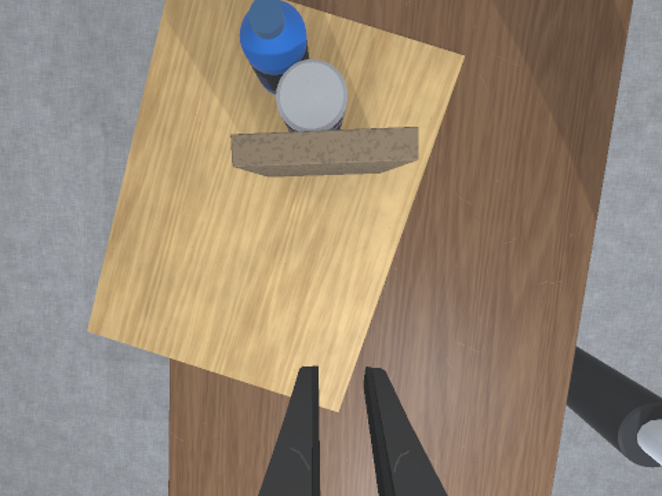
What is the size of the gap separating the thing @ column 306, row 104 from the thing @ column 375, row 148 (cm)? 0.8 cm
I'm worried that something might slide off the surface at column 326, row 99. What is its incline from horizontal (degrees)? 0 degrees
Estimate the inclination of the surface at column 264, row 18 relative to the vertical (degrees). 90 degrees
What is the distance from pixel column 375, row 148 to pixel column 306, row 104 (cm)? 9.6 cm
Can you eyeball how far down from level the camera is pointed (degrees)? 81 degrees
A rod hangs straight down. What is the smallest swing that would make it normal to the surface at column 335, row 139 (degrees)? 0 degrees
